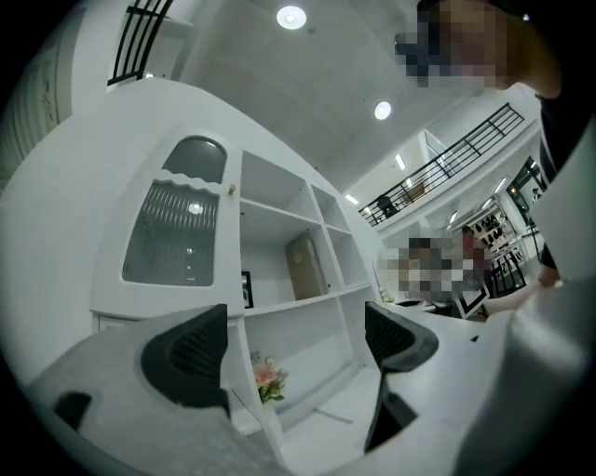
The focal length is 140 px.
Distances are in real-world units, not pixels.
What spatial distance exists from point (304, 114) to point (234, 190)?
4.823m

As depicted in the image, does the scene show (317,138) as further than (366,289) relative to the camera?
Yes

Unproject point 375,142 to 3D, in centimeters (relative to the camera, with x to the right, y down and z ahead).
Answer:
(283.2, -345.3, 412.3)

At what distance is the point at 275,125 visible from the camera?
3665 millimetres

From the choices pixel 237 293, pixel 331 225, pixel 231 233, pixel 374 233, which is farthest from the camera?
pixel 374 233

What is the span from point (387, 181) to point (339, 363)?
6580mm

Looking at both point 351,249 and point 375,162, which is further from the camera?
point 375,162

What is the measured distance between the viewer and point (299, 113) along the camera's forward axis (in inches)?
136.09

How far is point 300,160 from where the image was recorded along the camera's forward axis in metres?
1.668

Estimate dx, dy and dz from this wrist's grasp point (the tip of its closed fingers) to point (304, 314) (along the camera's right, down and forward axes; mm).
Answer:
(29, 326, 528)

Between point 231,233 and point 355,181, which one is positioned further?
point 355,181

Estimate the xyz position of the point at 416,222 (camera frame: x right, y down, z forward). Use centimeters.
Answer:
(338.1, -42.9, 327.1)

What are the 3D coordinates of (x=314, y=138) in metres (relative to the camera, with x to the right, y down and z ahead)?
(0.576, -3.428, 4.202)

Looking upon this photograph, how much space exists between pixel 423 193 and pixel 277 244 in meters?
5.052

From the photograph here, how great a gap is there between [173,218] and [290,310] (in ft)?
1.859

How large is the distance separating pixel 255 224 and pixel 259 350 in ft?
1.598

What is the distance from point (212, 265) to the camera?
265 millimetres

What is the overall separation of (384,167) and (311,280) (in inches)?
245.26

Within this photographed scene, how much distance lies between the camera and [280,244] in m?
0.744

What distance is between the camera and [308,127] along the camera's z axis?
3.878m

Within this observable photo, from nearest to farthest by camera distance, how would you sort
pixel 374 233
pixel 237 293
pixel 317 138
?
pixel 237 293
pixel 374 233
pixel 317 138

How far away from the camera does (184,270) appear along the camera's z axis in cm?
22.4

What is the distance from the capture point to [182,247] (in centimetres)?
23.8

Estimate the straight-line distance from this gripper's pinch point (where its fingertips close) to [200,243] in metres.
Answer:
0.271

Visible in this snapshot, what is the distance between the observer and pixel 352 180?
16.760 ft

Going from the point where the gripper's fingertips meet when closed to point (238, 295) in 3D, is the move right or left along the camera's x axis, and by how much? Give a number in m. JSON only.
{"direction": "left", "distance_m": 0.130}

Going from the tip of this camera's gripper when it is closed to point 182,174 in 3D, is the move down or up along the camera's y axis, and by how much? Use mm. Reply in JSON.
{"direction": "up", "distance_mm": 226}
